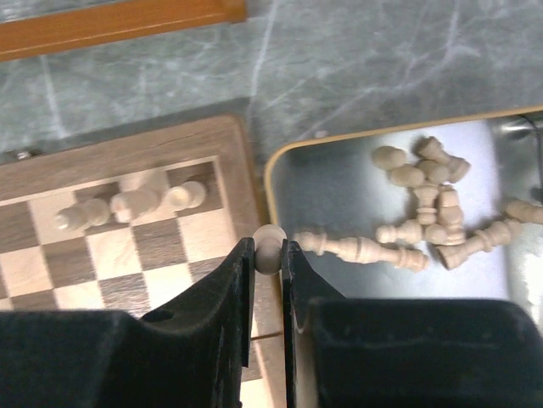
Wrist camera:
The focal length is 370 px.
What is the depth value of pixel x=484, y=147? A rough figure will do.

24 cm

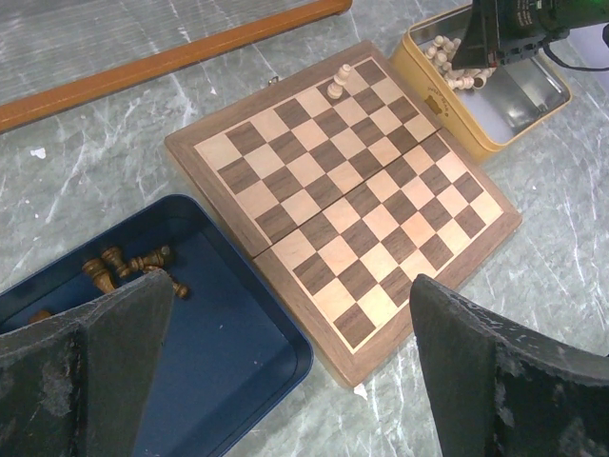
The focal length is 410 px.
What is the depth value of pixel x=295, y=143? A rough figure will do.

43 cm

